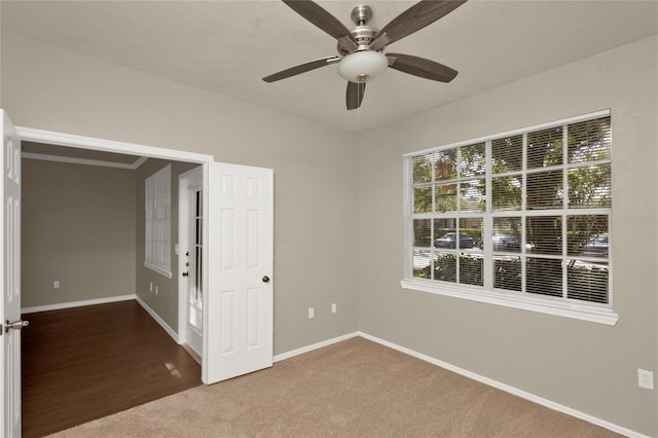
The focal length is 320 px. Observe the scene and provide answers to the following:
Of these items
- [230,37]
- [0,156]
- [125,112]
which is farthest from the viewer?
[125,112]

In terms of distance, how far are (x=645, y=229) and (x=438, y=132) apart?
6.21 ft

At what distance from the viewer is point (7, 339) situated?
1.75 metres

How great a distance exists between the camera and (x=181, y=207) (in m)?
4.13

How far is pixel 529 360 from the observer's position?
9.15 feet

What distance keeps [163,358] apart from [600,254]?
4.31 metres

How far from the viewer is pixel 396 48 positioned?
7.80ft

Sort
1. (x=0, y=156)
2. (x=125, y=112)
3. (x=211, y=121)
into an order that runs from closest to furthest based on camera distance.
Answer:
(x=0, y=156)
(x=125, y=112)
(x=211, y=121)

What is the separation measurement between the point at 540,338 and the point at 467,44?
2.43 meters

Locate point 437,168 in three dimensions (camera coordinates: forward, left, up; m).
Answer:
(3.60, -1.20, 0.56)

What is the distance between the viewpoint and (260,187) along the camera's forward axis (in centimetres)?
338

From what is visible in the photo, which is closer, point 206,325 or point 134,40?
point 134,40

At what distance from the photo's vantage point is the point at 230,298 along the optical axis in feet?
10.4

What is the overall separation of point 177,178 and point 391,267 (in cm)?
301

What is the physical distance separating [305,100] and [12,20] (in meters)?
2.20

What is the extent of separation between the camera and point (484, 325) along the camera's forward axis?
3098mm

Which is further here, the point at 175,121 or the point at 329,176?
the point at 329,176

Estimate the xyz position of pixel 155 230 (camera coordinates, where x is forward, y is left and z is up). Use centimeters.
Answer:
(531, 284, -19)

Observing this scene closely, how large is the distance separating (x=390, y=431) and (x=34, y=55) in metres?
3.71

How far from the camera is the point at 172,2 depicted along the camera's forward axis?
192 centimetres

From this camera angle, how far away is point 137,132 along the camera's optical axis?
2715 millimetres

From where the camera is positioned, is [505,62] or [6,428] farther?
[505,62]

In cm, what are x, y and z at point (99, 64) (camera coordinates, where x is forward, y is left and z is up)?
(256, 182, 122)
